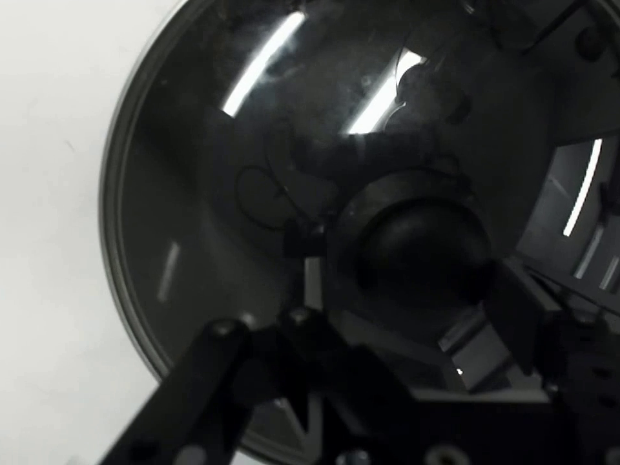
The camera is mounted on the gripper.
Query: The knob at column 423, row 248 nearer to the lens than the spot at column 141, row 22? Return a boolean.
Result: true
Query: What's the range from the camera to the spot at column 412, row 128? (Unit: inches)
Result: I'd say 10.7 in.
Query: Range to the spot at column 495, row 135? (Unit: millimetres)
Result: Around 272 mm.
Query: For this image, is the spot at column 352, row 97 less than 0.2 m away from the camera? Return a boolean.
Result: false
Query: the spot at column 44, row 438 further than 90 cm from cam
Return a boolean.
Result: false
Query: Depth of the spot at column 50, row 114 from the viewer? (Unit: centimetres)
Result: The spot at column 50, row 114 sits about 29.5 cm away.
